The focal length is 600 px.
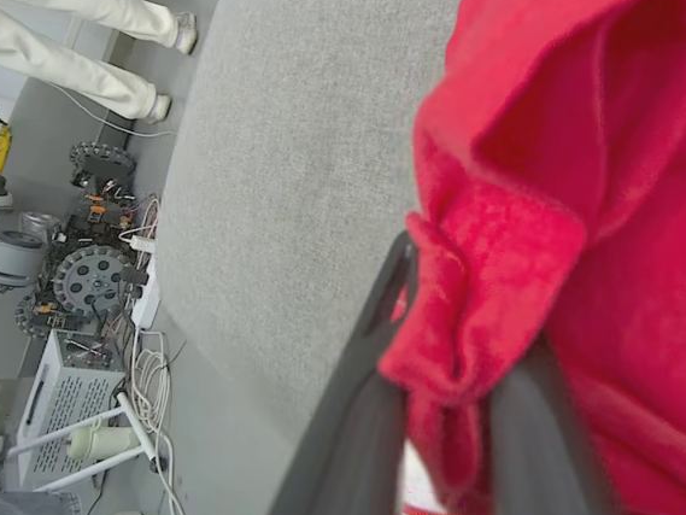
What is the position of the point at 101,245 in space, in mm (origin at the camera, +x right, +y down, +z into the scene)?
(-755, -44, 2002)

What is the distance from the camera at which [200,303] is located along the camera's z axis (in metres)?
0.38

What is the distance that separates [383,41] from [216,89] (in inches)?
8.01

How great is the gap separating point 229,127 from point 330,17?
0.12m

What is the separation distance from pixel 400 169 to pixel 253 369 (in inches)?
5.64

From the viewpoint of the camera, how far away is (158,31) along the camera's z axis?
2.06 meters

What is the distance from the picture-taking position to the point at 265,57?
0.34 m

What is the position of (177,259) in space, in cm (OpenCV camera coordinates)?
(-10.9, 0.1, 42.0)

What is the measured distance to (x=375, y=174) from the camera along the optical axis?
0.749ft

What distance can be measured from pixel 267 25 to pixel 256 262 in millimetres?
144

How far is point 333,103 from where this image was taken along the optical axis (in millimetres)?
262

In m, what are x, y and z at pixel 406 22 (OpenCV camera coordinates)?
(0.024, -0.091, 0.221)

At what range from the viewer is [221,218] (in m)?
0.36

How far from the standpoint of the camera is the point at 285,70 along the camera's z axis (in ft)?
1.03

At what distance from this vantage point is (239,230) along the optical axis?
1.114ft

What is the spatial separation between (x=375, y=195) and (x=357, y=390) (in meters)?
0.16

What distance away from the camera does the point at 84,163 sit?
7.142 feet
